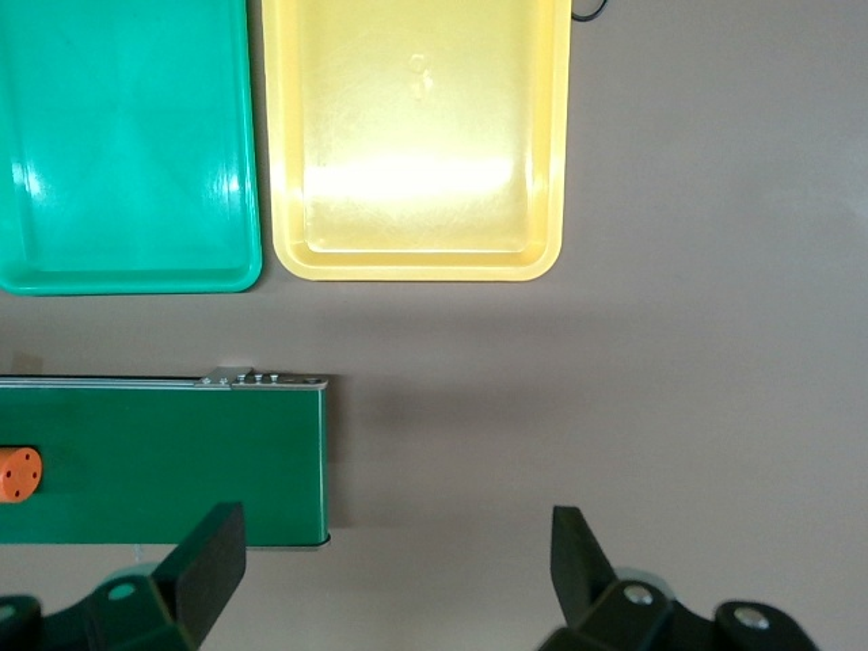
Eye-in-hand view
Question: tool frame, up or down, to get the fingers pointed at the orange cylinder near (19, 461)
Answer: down

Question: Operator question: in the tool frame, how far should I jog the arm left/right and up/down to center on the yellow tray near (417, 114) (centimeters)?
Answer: left 0.5, then up 21.9

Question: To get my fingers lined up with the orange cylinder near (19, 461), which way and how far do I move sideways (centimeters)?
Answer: left 34.4

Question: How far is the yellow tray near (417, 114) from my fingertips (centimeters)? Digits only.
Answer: 41.5

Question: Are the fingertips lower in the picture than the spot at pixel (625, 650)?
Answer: no

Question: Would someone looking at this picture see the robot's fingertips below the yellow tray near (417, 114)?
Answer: yes

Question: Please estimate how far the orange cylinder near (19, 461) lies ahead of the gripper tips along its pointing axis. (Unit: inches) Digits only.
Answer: 10.9

